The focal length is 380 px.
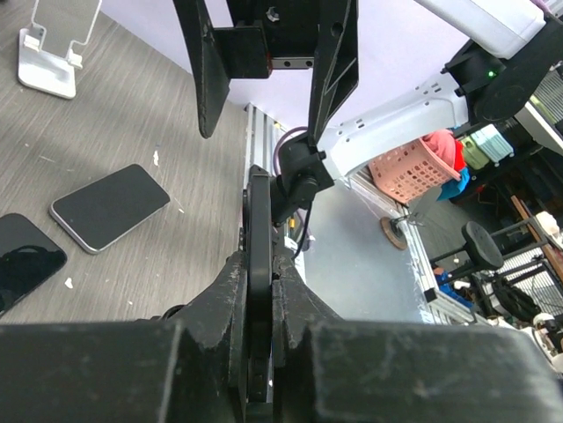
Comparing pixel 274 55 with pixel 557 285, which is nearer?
pixel 274 55

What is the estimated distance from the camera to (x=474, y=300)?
140.06 inches

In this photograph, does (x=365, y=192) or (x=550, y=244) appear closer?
(x=365, y=192)

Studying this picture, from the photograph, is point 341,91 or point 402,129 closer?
point 341,91

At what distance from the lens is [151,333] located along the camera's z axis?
3.4cm

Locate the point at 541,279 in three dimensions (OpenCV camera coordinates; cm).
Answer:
(243.5, 64.0, 364.3)

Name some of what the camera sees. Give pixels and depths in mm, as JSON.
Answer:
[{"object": "white stand", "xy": [54, 48], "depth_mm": 466}]

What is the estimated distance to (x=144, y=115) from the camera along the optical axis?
22.66 inches

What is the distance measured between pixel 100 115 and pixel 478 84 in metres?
0.488

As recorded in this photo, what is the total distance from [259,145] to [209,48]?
17.93 inches

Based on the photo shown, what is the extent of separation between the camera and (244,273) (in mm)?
109

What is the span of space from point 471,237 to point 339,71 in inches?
92.77

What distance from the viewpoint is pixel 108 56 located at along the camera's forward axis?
598 mm

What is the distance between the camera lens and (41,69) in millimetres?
474

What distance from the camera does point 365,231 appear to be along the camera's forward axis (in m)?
0.867

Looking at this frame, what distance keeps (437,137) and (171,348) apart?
3.396 feet

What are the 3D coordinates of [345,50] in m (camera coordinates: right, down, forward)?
(0.050, -0.126, 0.300)

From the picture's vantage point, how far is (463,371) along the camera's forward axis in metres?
0.033
